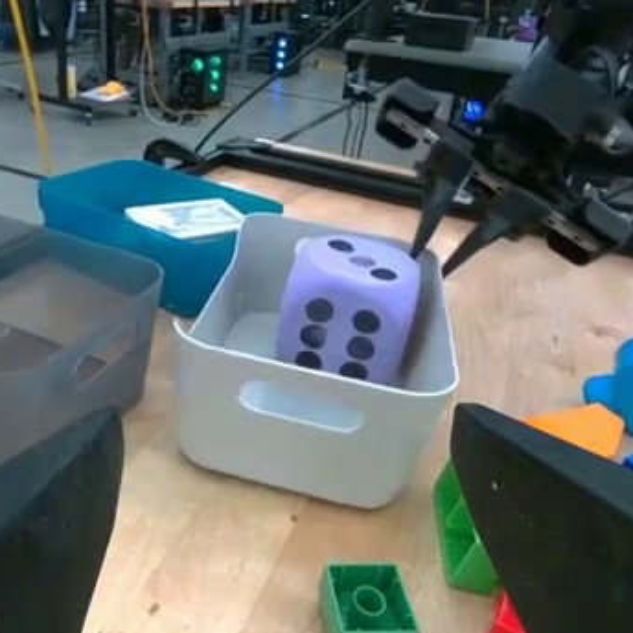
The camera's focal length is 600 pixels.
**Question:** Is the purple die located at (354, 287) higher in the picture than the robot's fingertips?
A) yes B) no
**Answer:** A) yes

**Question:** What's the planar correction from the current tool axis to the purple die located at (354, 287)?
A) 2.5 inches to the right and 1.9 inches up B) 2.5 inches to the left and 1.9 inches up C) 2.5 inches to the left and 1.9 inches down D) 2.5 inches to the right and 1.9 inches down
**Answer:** D) 2.5 inches to the right and 1.9 inches down

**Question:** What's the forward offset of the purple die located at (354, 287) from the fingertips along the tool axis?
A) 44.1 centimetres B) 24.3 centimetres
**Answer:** B) 24.3 centimetres

